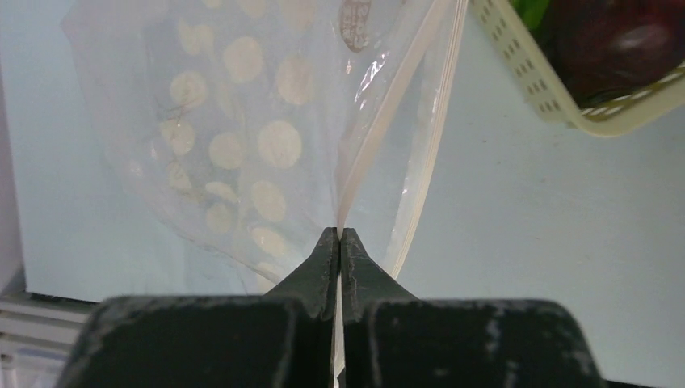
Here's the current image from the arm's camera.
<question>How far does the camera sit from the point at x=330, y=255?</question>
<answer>4 inches</answer>
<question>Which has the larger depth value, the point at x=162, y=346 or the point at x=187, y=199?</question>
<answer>the point at x=187, y=199</answer>
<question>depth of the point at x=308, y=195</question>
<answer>12 inches</answer>
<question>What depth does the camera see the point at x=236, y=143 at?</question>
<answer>12 inches</answer>
